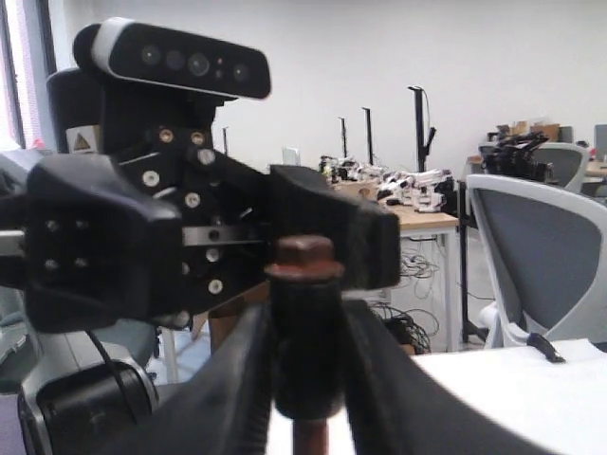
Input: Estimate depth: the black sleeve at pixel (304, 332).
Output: 0.4 ft
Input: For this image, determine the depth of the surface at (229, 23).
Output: 14.9 ft
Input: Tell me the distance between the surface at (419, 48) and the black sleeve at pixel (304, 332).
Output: 16.0 ft
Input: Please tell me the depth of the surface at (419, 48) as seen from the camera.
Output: 15.0 ft
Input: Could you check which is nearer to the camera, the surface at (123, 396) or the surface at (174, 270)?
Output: The surface at (174, 270)
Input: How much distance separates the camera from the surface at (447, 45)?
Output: 15.0 ft
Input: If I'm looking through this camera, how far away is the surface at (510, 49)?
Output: 15.0 ft
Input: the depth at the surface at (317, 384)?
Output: 0.4 ft
